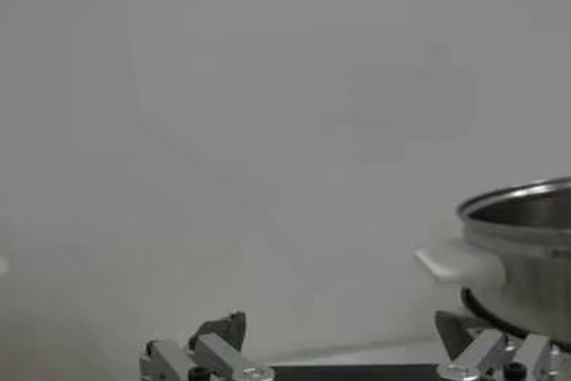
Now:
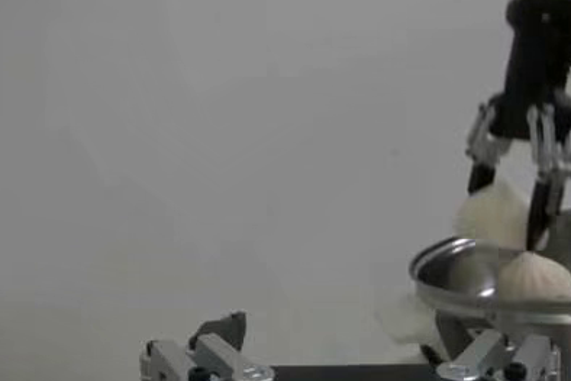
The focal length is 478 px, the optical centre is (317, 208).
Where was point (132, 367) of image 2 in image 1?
[152, 307]
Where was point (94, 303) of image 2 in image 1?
[119, 239]
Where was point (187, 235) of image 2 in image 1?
[217, 176]
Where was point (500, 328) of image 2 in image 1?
[559, 267]
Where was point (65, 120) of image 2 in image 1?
[101, 47]
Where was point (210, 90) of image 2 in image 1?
[251, 24]
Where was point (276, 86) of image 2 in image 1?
[321, 23]
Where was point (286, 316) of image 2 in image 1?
[312, 270]
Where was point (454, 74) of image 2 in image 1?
[517, 22]
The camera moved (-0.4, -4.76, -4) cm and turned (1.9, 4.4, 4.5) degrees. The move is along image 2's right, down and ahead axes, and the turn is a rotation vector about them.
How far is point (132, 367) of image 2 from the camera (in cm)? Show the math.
Same point in image 1: (152, 307)
Lens distortion: small
With the camera's turn undone = (152, 307) rotated by (-1.9, -4.4, -4.5) degrees = (118, 342)
Parallax in y = 342 - 367 = -25 px
Pixels from centre = 342 - 208 = 134 px
Depth = (focal length * move down - pixels from centre * move ahead) / parallax = (478 * (-4.76) - 134 * (-4)) / (-25) = (-2275.28 - (-536)) / (-25) = -1739.28 / (-25) = 69.6 cm
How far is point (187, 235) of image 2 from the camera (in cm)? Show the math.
Same point in image 1: (217, 176)
Lens distortion: small
With the camera's turn undone = (217, 176) rotated by (-1.9, -4.4, -4.5) degrees = (177, 201)
Parallax in y = 201 - 235 = -34 px
Pixels from centre = 201 - 208 = -7 px
Depth = (focal length * move down - pixels from centre * move ahead) / parallax = (478 * (-4.76) - (-7) * (-4)) / (-34) = (-2275.28 - 28) / (-34) = -2303.28 / (-34) = 67.7 cm
